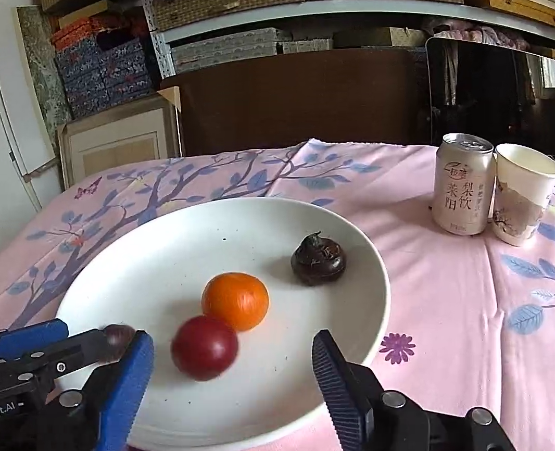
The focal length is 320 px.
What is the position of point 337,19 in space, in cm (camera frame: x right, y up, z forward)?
(25.1, 78.5, 103.0)

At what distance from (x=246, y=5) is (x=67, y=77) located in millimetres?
945

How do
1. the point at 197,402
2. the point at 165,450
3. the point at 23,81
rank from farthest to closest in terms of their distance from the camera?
the point at 23,81, the point at 197,402, the point at 165,450

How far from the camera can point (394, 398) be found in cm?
7.6

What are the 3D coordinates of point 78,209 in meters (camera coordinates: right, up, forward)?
(-0.337, 0.035, 0.474)

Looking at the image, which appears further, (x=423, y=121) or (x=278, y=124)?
(x=278, y=124)

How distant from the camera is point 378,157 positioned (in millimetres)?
460

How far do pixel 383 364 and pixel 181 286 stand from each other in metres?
0.18

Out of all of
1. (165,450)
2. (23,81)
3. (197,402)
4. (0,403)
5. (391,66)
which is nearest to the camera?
(0,403)

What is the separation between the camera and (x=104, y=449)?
55 millimetres

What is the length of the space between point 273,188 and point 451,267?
235 mm

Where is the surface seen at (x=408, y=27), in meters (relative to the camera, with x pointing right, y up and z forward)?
(0.494, 0.714, 0.929)

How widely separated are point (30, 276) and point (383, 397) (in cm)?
41.9

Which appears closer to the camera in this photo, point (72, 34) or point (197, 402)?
point (197, 402)

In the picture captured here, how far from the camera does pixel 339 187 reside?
39.6cm

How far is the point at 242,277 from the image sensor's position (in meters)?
0.21

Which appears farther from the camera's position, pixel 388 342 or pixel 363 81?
pixel 363 81

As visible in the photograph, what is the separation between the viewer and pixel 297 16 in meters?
0.90

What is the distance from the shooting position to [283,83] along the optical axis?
3.305 feet

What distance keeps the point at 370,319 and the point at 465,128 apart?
923mm

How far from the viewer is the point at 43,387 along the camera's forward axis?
3.89 inches

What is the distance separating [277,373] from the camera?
0.613 feet

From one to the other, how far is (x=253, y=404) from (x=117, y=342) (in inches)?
3.49
